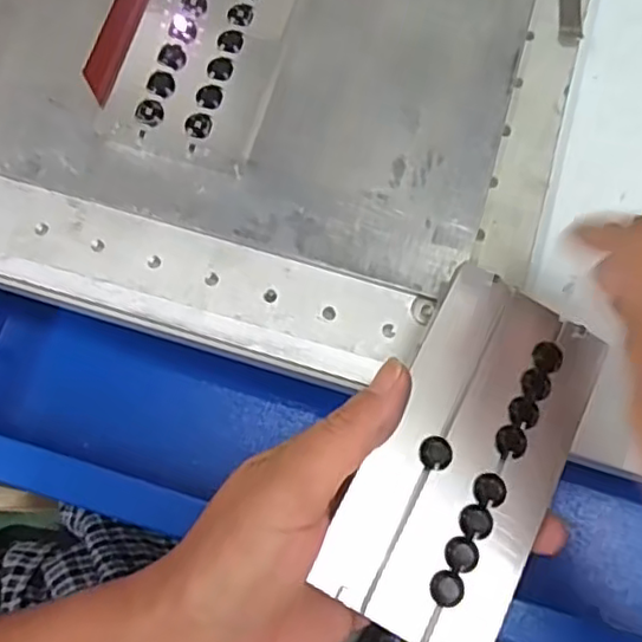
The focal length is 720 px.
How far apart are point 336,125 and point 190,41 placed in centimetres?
7.4

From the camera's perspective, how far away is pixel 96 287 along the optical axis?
289 mm

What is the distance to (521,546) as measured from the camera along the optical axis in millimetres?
243

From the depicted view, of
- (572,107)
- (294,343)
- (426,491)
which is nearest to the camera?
(426,491)

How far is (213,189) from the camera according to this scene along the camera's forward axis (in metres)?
0.296

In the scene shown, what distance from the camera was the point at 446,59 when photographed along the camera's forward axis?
0.314 meters

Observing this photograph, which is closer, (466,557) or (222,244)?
(466,557)

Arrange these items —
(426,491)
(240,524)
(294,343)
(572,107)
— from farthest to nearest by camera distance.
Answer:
(572,107), (294,343), (426,491), (240,524)

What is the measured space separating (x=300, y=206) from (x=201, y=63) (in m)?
0.077

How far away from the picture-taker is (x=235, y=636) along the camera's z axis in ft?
0.715

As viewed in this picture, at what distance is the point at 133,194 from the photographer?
11.66 inches

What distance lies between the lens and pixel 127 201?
296 millimetres

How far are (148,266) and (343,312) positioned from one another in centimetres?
8.3

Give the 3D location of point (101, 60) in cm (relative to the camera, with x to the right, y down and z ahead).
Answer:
(-9.4, -11.1, 29.7)

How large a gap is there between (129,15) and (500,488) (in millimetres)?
246

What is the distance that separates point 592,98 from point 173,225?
196mm

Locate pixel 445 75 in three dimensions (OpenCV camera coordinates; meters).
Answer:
(0.055, -0.109, 0.312)

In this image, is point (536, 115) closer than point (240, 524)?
No

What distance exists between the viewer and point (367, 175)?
0.984 ft

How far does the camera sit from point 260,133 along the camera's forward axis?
0.987ft

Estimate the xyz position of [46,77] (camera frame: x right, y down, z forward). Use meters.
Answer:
(-0.119, -0.106, 0.303)

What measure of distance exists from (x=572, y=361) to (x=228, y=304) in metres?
0.133
